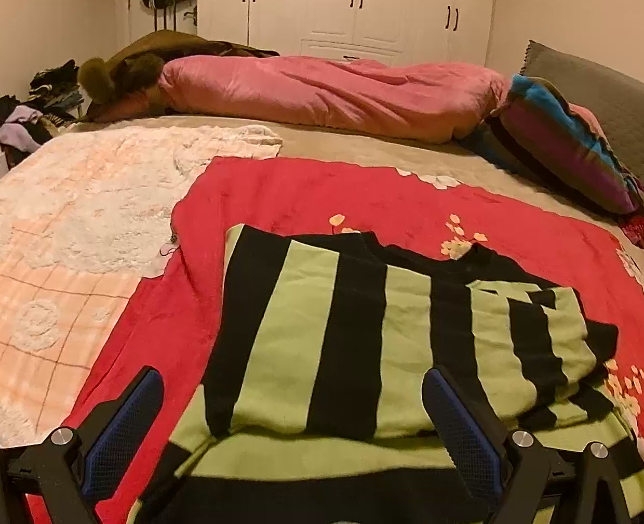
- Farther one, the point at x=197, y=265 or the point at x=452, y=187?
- the point at x=452, y=187
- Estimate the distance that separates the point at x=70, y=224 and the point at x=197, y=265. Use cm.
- roughly 24.0 cm
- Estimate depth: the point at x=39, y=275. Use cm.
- roughly 25.3 cm
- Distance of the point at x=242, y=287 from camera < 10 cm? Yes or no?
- no
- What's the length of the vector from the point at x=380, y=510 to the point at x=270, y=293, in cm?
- roughly 16.0 cm
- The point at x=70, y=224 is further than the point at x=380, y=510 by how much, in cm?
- roughly 19.5 cm
